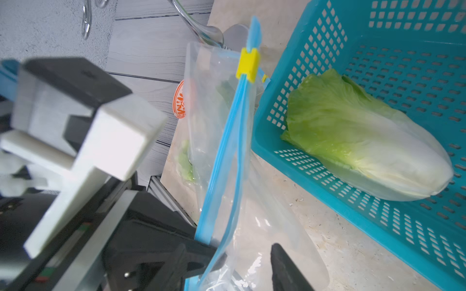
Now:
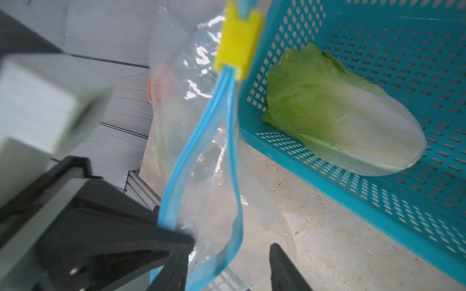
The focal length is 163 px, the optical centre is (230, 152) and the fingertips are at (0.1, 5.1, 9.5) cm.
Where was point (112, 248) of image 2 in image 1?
[156, 257]
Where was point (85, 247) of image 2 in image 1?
[137, 255]
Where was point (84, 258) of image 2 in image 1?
[135, 265]
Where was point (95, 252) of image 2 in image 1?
[144, 260]
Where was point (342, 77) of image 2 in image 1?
[363, 103]
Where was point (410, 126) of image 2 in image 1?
[435, 156]
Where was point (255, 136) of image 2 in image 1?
[273, 154]
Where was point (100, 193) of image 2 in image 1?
[148, 206]
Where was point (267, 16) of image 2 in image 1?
[289, 44]
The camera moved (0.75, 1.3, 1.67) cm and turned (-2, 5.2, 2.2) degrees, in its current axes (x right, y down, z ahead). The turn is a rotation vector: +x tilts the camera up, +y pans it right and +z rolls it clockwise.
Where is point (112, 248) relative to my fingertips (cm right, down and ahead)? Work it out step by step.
In image 1: (156, 257)
Lens distortion: small
With the camera's turn undone = (156, 257) rotated by (2, -5.2, -2.2) degrees = (143, 257)
Parallax in x = 143 - 112 = 31 px
Pixels from centre = 143 - 230 = -87 px
Depth = (focal length * move right - pixels from centre * move ahead) / parallax = (163 * 0.75 - (-87) * 1.67) / 31 = (122.25 - (-145.29)) / 31 = 267.54 / 31 = 8.6 cm
Right of the camera ≈ -6.2 cm
Down from the camera ≈ 4.7 cm
Offset = (right, down, depth) - fingertips = (-6.2, 4.7, 8.6) - (0.1, 5.1, 9.5) = (-6.3, -0.4, -0.9) cm
Would closing now pinch that exact spot? no
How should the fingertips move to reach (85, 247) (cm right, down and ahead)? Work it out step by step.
In image 1: (137, 255)
Lens distortion: small
With the camera's turn undone = (137, 255) rotated by (2, -5.2, -2.2) degrees = (123, 257)
Parallax in x = 123 - 85 = 38 px
Pixels from centre = 123 - 230 = -107 px
Depth = (focal length * move right - pixels from centre * move ahead) / parallax = (163 * 0.75 - (-107) * 1.67) / 38 = (122.25 - (-178.69)) / 38 = 300.94 / 38 = 7.9 cm
Right of the camera ≈ -7.0 cm
Down from the camera ≈ 4.3 cm
Offset = (right, down, depth) - fingertips = (-7.0, 4.3, 7.9) - (0.1, 5.1, 9.5) = (-7.1, -0.8, -1.6) cm
Would closing now pinch that exact spot? no
